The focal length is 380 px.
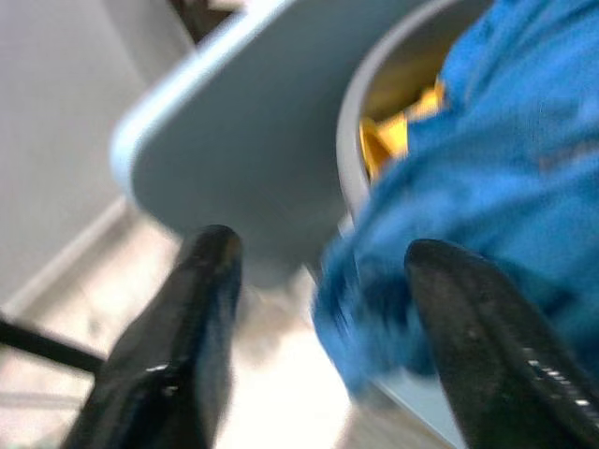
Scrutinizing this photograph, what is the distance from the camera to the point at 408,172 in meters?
0.138

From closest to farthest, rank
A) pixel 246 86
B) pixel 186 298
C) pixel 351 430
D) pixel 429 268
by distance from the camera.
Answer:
pixel 186 298 < pixel 429 268 < pixel 246 86 < pixel 351 430

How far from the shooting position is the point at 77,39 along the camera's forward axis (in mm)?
875

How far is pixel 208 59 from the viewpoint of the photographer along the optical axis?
25.5cm

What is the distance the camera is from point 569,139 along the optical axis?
105 mm

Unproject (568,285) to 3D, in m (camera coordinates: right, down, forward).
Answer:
(0.064, 0.015, 0.088)

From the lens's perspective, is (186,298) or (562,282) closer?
(186,298)

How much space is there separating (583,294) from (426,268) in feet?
0.119

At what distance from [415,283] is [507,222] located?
33 mm

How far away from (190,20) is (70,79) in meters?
0.331

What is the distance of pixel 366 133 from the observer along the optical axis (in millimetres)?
243

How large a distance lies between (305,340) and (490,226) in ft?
2.528

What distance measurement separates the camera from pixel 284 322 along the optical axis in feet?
2.837

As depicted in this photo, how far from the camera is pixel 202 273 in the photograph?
0.243 ft

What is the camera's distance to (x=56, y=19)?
838 mm

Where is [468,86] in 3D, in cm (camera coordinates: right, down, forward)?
(8.7, -7.1, 19.3)

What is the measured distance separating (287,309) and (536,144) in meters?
0.806

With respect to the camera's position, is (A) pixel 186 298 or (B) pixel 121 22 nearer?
(A) pixel 186 298

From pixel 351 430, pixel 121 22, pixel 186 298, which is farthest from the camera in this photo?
pixel 121 22

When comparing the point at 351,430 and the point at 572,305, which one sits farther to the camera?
the point at 351,430

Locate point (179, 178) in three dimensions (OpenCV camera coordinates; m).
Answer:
(-0.087, -0.032, 0.267)

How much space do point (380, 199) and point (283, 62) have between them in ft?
0.625

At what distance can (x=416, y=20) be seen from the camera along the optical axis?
0.302 meters
